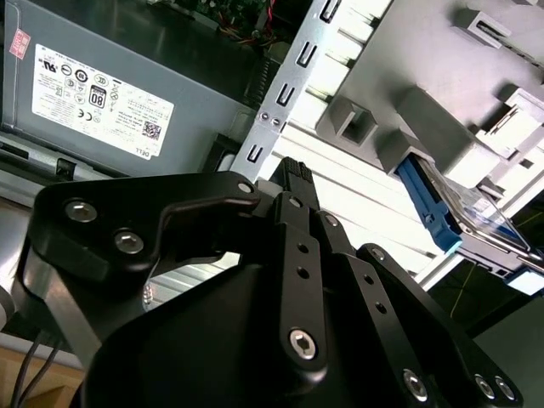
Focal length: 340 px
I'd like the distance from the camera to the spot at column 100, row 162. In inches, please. About 8.5 inches.
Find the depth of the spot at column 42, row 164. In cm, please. It's 20.8 centimetres away.
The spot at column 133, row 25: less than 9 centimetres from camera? nope
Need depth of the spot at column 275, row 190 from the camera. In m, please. About 0.138 metres from the camera.
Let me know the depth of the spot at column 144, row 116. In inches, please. About 7.8 inches from the camera.
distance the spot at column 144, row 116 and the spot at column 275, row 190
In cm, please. Around 10.7 centimetres, point to point.
